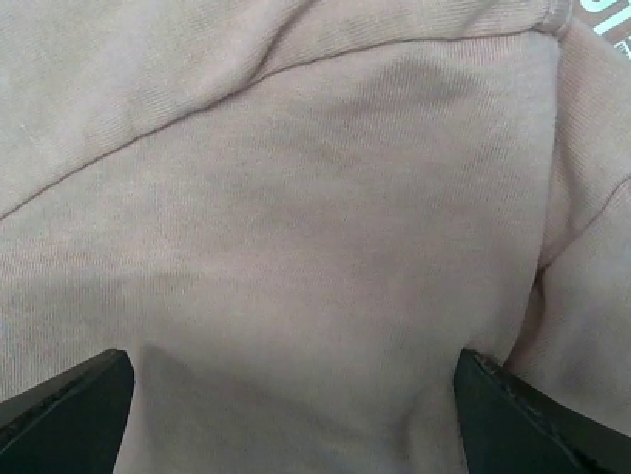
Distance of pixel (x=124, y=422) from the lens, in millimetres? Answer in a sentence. The camera sees pixel (x=124, y=422) at a depth of 140 mm.
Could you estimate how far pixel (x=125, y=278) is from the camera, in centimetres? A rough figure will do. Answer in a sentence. The distance from the camera to pixel (x=125, y=278) is 15 cm.
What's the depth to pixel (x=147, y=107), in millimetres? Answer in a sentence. The range from the camera to pixel (x=147, y=107) is 146 mm.
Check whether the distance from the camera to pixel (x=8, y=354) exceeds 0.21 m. No.
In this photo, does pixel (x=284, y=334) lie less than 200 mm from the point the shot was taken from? Yes.
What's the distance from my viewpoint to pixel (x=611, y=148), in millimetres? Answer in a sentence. Measured from the camera, pixel (x=611, y=148) is 134 mm away.
